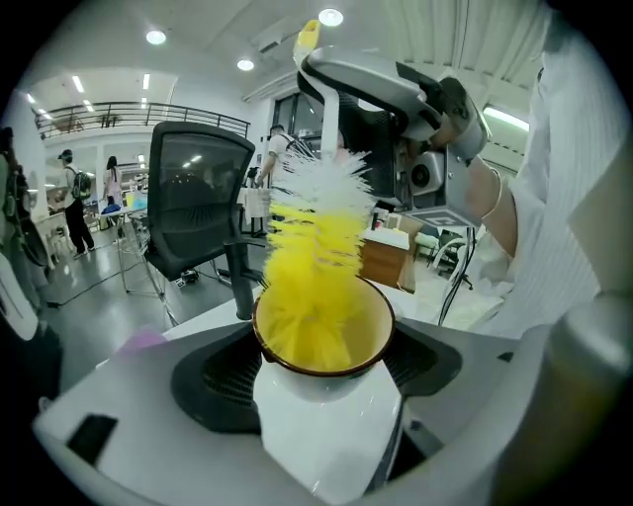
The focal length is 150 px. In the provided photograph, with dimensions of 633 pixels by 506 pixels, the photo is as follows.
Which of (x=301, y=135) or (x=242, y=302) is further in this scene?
(x=301, y=135)

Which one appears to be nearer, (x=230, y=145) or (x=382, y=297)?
(x=382, y=297)

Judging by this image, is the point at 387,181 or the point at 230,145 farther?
the point at 230,145

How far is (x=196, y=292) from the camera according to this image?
911mm

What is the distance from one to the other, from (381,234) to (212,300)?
1.46 metres

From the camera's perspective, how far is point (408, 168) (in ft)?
0.32

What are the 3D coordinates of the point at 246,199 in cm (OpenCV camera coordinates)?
(-90.0, -63.4, 171.7)

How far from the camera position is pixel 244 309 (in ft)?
0.93

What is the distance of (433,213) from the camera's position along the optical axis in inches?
3.82

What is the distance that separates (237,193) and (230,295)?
708mm

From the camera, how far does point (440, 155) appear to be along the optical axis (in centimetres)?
7.4

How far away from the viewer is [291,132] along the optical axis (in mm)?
4068

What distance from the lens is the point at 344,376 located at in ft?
0.15

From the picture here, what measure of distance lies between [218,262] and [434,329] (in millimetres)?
1658

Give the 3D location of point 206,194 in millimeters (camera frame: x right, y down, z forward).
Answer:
(-501, -247, 551)

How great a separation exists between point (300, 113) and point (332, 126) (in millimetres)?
5600

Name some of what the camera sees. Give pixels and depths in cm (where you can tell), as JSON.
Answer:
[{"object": "white cup", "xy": [370, 331]}, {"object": "black office chair", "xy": [194, 198], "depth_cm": 50.5}, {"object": "brush", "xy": [314, 263]}]

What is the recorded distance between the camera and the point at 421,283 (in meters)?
1.97
